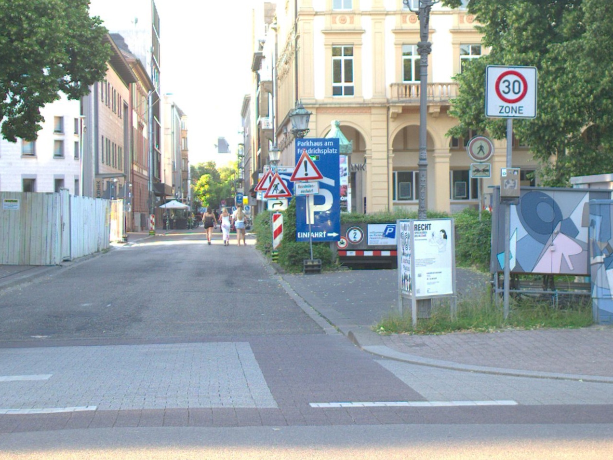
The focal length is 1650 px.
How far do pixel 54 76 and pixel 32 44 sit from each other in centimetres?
94

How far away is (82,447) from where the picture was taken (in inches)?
371

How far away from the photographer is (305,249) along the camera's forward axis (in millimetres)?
40880

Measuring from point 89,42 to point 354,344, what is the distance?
25296mm

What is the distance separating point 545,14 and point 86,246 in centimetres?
1614

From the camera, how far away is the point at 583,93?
51.2 metres

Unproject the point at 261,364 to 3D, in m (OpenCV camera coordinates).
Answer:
(-0.41, 1.21, 14.94)

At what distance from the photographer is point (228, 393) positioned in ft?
40.9

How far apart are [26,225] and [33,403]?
33990mm

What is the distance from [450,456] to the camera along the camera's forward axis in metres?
9.01

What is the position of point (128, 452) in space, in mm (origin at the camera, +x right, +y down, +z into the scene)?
(-988, 1229, 9180)

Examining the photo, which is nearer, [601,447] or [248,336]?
[601,447]

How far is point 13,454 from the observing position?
30.2 feet

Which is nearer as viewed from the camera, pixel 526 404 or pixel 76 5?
pixel 526 404

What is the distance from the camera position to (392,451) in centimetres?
925

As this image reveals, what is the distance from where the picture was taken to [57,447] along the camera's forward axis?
9481 mm

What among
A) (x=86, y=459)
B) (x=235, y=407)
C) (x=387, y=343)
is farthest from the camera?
(x=387, y=343)

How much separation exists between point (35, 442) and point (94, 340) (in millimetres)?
8780

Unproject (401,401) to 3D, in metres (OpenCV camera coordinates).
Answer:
(0.68, 1.22, 11.88)

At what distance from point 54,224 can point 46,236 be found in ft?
1.34

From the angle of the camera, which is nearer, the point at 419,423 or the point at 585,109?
the point at 419,423

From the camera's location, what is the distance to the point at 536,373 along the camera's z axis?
14312mm

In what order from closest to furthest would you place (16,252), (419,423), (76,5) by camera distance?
1. (419,423)
2. (76,5)
3. (16,252)
